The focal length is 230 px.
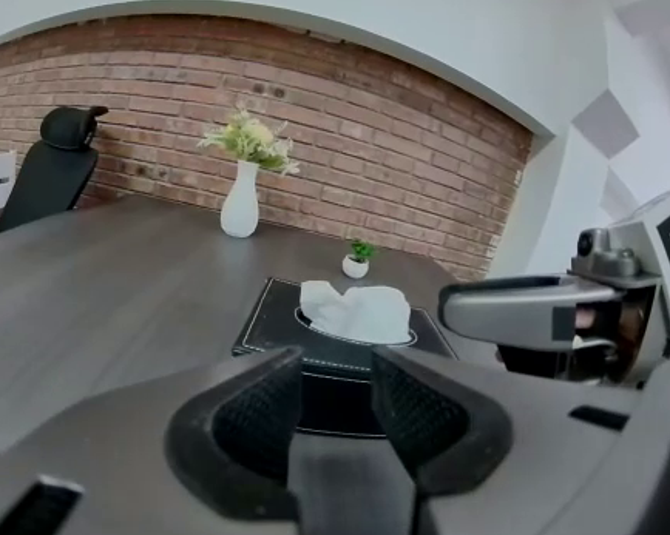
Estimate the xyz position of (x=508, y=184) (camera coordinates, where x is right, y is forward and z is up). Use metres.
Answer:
(0.773, 0.844, 0.350)

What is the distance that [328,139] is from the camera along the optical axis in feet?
2.329

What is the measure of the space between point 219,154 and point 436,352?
825mm

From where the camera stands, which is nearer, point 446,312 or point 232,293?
point 446,312

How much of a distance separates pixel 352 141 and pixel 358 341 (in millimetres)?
715

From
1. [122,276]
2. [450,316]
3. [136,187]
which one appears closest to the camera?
[450,316]

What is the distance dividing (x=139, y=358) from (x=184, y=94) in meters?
0.834

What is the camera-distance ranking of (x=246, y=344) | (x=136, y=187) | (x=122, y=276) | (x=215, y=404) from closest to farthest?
(x=215, y=404) → (x=246, y=344) → (x=122, y=276) → (x=136, y=187)

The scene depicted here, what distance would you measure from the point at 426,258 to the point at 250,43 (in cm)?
103.7

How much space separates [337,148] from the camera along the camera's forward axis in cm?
72.6

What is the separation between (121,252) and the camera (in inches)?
14.42

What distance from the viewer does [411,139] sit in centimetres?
73.6

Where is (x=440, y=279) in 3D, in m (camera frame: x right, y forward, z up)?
(0.342, 0.721, -0.045)

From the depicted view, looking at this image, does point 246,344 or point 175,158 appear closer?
point 246,344

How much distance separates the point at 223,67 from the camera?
1.848 feet

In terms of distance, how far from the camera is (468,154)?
777mm

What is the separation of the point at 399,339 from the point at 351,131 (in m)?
0.719

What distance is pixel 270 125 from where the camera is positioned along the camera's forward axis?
67.0 cm

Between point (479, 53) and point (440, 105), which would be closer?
point (479, 53)

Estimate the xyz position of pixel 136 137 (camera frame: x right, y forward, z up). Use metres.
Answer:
(-0.729, 0.614, 0.447)

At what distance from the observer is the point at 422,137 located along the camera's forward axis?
0.736 m

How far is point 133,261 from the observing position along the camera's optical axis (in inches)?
14.09

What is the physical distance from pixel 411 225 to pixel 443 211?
15.1 cm
